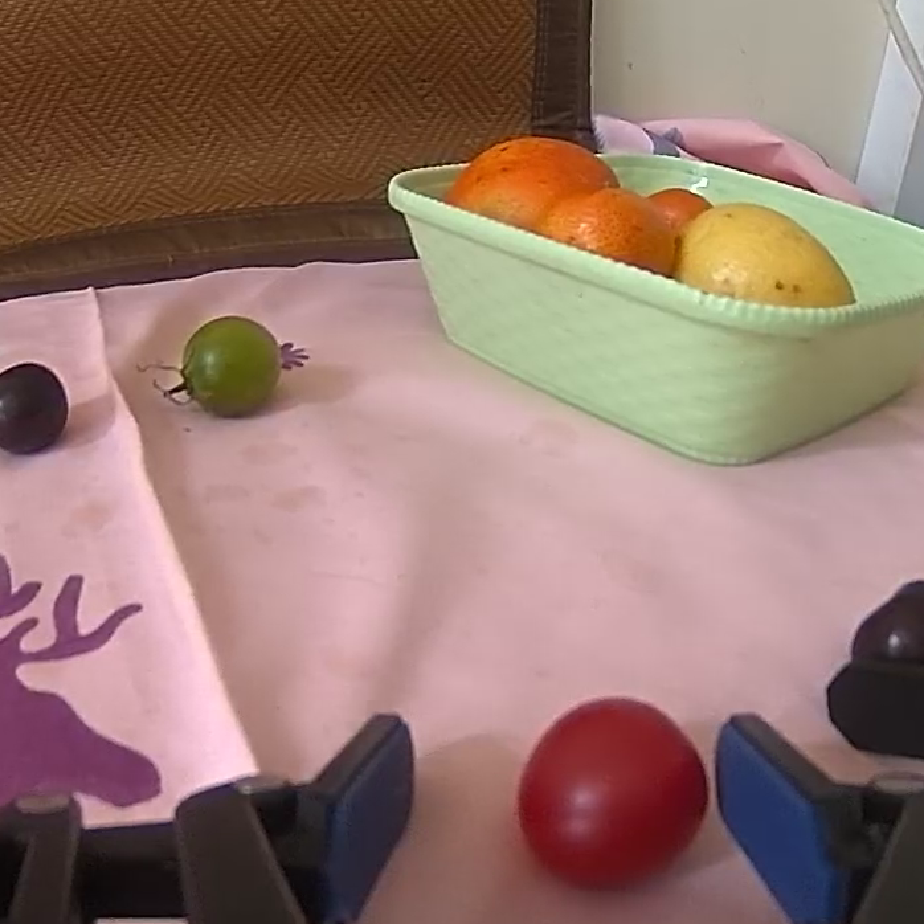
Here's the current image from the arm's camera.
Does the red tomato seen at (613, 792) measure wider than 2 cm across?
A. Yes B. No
A
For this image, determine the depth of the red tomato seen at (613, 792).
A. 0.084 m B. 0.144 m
B
